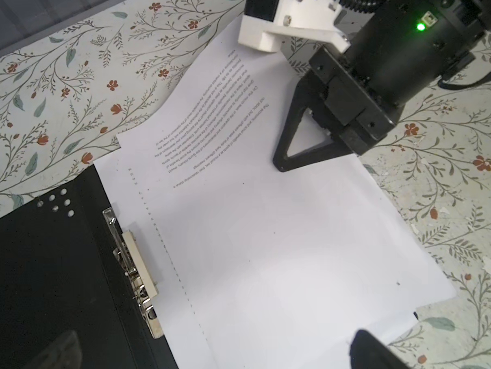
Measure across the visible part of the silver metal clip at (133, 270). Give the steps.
Real size ≈ 13.4 cm
Edges: (107, 208), (162, 335)
Size in pixels = √((162 − 107)² + (335 − 208)²) = 138 px
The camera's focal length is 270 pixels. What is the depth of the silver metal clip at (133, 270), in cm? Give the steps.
Depth = focal length × real size / size in pixels = 270 × 13.4 / 138 = 26.2 cm
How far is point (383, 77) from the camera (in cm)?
17.7
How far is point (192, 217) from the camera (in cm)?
30.4
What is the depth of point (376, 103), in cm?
16.6
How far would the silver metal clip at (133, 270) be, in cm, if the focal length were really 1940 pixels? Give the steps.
Depth = focal length × real size / size in pixels = 1940 × 13.4 / 138 = 188.4 cm
